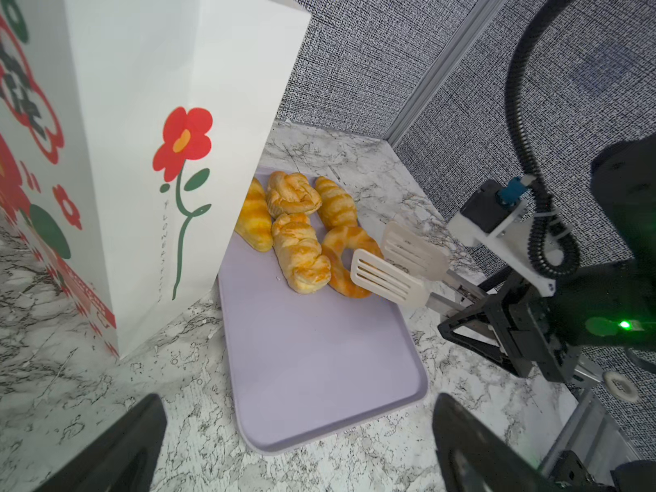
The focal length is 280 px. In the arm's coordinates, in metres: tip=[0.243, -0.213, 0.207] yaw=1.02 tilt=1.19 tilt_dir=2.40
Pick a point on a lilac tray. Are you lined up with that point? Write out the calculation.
Lilac tray: pixel (326, 366)
Going straight down, the gripper lands at: (195, 461)
Gap right in the picture: about 0.135 m
Gap up in the picture: about 0.090 m
Picture right, in the arm's axes = (cos(yaw), sin(yaw)) = (cos(1.02), sin(1.02)) = (0.523, 0.852)
Picture up, in the arm's axes = (-sin(yaw), cos(yaw)) = (-0.852, 0.523)
Move = gap right * picture right + gap up * picture up = 0.135 * (0.523, 0.852) + 0.090 * (-0.852, 0.523) = (-0.006, 0.162) m
New position = tip + move = (0.243, -0.213) + (-0.006, 0.162) = (0.237, -0.051) m
Distance to move = sqrt((-0.006)^2 + 0.162^2) = 0.162 m
Lined up (within 0.02 m)? 0.162 >= 0.02, so no
